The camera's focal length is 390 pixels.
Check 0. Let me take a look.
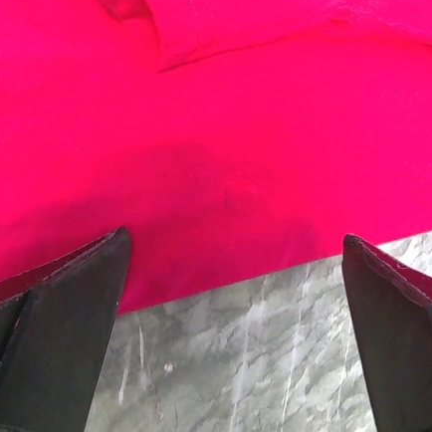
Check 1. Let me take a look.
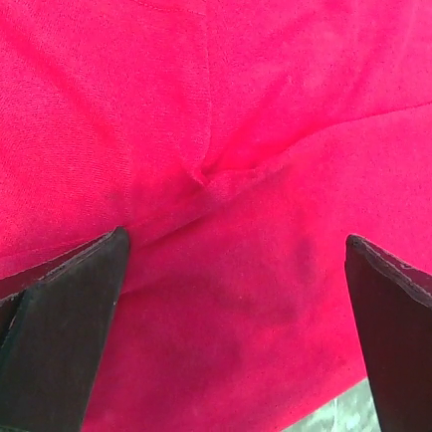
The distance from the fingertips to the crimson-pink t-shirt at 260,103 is 7.4 centimeters.
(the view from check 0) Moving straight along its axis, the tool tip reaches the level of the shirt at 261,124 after 5.9 centimeters.
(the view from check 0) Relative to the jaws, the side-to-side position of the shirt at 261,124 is 1.1 centimeters right.
